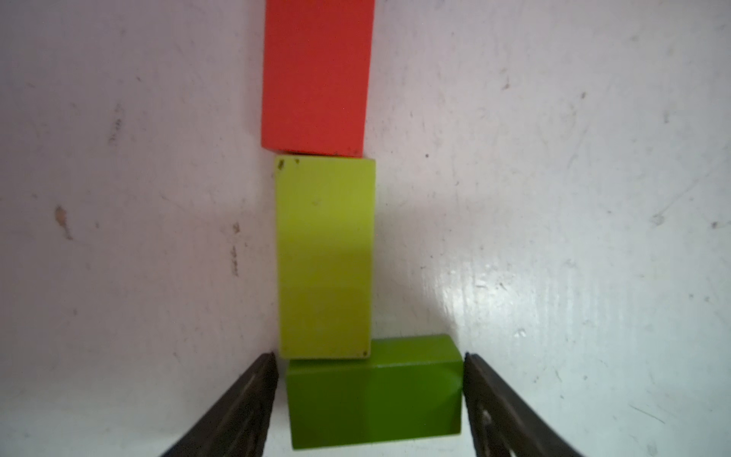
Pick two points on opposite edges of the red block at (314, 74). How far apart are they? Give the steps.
True size ~ 2.9 cm
Edge pixels: (263, 72), (367, 78)
Size in the image = sqrt((367 - 263)**2 + (78 - 72)**2) = 104 px
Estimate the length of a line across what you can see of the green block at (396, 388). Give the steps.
True size ~ 5.8 cm
Edge pixels: (288, 399), (461, 382)
Size in the image = sqrt((461 - 288)**2 + (399 - 382)**2) = 174 px
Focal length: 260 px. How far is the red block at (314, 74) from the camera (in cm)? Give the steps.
Depth = focal length * true size / size in the image = 260 * 2.9 / 104 = 7.2 cm
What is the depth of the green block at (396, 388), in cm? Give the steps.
Depth = focal length * true size / size in the image = 260 * 5.8 / 174 = 8.7 cm
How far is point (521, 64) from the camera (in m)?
0.086
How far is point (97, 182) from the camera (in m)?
0.083
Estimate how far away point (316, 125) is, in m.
0.072
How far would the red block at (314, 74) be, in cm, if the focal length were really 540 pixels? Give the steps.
Depth = focal length * true size / size in the image = 540 * 2.9 / 104 = 15.1 cm
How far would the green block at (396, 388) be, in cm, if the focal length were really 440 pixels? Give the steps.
Depth = focal length * true size / size in the image = 440 * 5.8 / 174 = 14.7 cm
